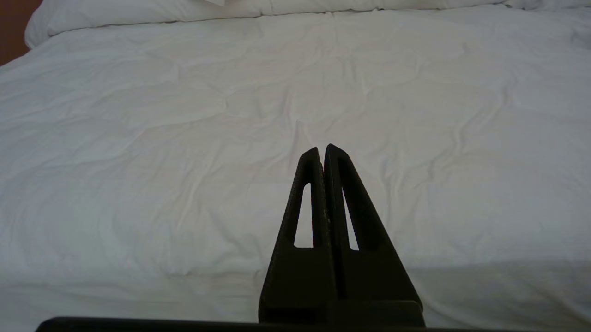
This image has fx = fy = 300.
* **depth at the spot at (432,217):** 41.7 cm
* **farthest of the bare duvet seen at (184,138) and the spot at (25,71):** the spot at (25,71)
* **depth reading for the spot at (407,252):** 39.6 cm
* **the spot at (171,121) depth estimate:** 59.5 cm
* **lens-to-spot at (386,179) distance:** 46.6 cm
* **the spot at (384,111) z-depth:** 60.4 cm
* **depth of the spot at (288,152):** 51.6 cm
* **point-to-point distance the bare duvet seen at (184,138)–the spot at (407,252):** 42.1 cm
